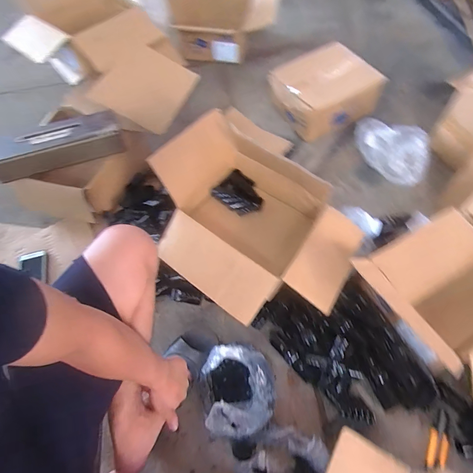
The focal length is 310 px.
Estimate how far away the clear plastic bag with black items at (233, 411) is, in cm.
71.1
